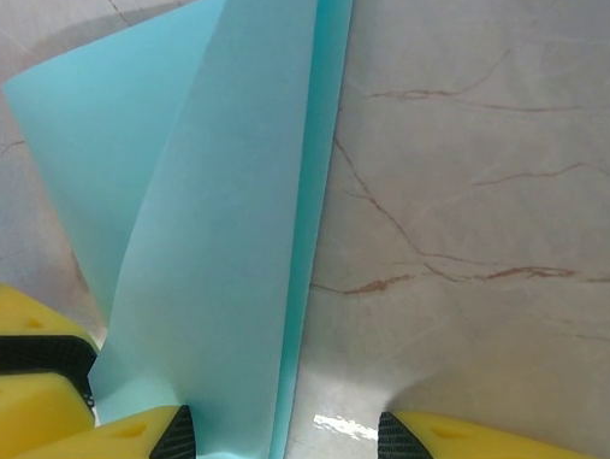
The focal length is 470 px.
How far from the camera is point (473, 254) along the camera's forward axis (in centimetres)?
7.0

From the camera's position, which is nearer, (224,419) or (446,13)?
(446,13)

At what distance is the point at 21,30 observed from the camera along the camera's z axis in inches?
3.95

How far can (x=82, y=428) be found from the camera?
0.084 meters

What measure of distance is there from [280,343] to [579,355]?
0.049m

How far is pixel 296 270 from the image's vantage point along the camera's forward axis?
0.279ft

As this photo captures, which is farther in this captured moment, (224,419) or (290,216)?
(224,419)

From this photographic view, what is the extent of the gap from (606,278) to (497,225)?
1.5 centimetres

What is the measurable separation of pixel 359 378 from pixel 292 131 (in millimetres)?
47

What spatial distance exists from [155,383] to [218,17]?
77 mm

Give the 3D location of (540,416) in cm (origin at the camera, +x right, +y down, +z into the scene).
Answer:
(3.7, 2.9, 7.4)

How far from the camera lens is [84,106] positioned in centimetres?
9.7

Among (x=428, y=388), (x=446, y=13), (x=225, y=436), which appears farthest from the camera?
(x=225, y=436)

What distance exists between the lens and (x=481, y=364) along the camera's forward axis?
0.248 ft

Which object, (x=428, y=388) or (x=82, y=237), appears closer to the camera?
(x=428, y=388)

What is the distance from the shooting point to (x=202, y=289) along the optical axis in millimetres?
92

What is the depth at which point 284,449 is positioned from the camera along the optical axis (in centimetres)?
10.8

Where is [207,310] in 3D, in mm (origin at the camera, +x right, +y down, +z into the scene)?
(-20, 16, 93)

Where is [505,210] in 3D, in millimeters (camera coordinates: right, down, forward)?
(27, -3, 66)

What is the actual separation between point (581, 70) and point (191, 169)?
0.195 ft

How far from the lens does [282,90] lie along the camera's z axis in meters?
0.073

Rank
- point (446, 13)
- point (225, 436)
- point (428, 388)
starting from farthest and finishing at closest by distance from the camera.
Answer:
point (225, 436), point (428, 388), point (446, 13)

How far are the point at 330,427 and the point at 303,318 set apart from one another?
0.086 feet
